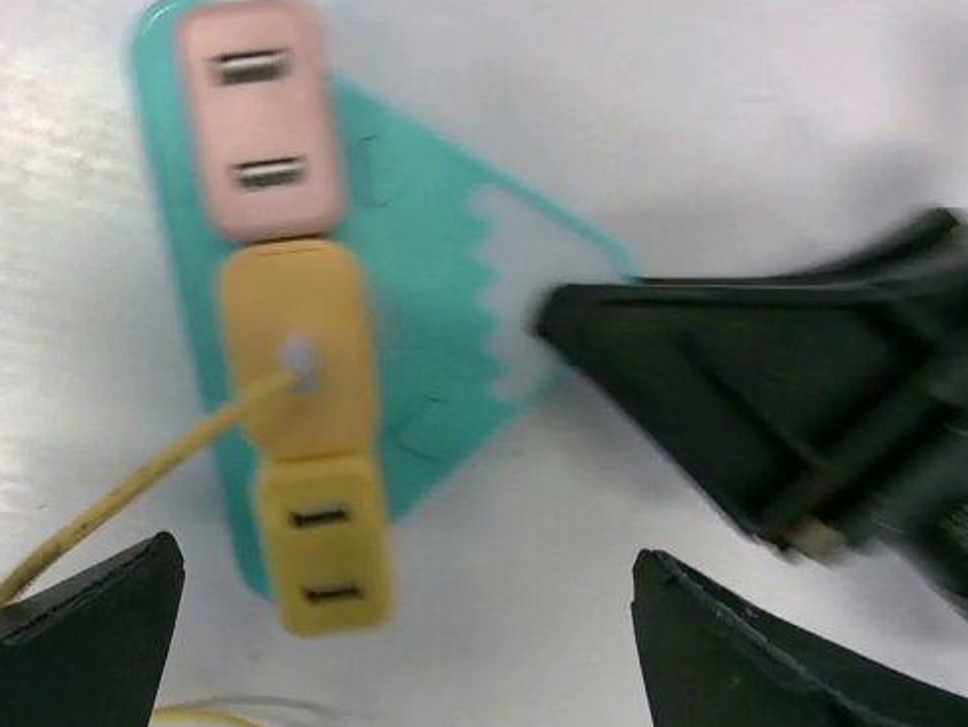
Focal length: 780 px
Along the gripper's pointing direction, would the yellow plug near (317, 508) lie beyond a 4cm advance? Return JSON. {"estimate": false}
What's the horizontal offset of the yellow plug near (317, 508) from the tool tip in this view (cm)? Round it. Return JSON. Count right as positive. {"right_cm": -2}
